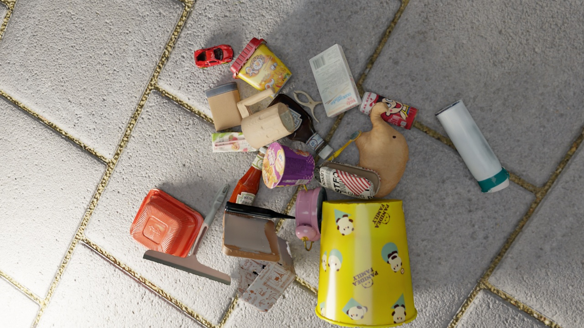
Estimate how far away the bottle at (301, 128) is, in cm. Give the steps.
Opposite edges: (273, 99), (328, 157)
Real size ≈ 20.0 cm
Size in the image = √((328 − 273)² + (157 − 99)²) = 80 px
Focal length ≈ 420 px
Distance from the camera = focal length × real size / size in the image = 420 × 20.0 / 80 = 105.0 cm
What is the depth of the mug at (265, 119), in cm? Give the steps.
Opposite edges: (242, 132), (290, 110)
Real size ≈ 12.7 cm
Size in the image = √((290 − 242)² + (132 − 110)²) = 53 px
Distance from the camera = focal length × real size / size in the image = 420 × 12.7 / 53 = 100.6 cm
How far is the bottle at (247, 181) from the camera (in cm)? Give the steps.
Opposite edges: (266, 146), (240, 203)
Real size ≈ 16.2 cm
Size in the image = √((266 − 240)² + (203 − 146)²) = 63 px
Distance from the camera = focal length × real size / size in the image = 420 × 16.2 / 63 = 108.0 cm
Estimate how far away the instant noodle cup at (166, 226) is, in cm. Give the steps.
Opposite edges: (137, 211), (195, 239)
Real size ≈ 17.4 cm
Size in the image = √((195 − 137)² + (239 − 211)²) = 64 px
Distance from the camera = focal length × real size / size in the image = 420 × 17.4 / 64 = 114.2 cm
